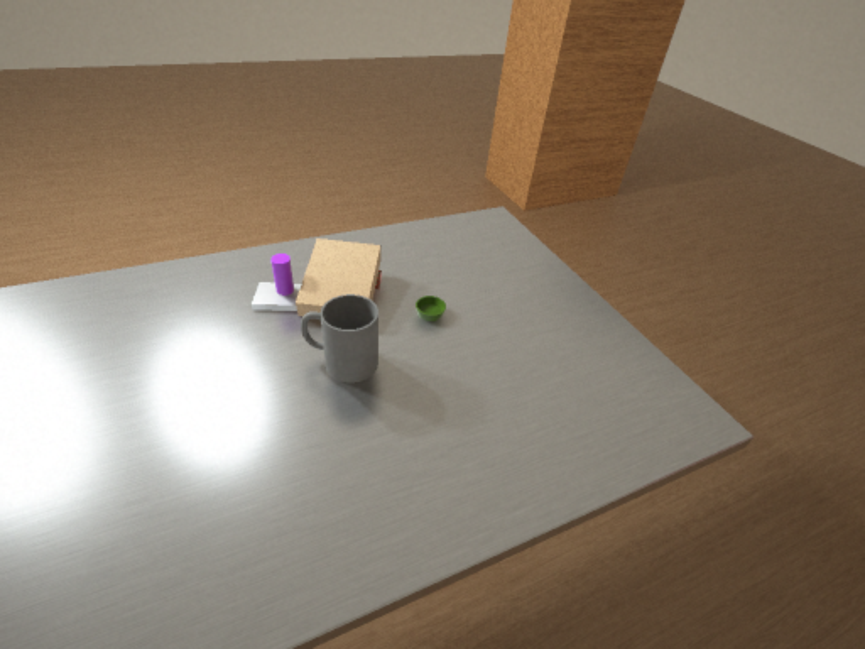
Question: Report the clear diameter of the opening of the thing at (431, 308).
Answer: about 0.048 meters

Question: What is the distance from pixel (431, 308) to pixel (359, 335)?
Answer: about 0.224 meters

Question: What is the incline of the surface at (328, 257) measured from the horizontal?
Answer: about 12°

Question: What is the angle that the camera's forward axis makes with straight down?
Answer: about 49°

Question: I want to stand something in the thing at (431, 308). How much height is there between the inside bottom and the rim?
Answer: about 0.014 meters

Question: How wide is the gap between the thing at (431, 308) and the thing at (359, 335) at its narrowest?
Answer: about 0.111 meters

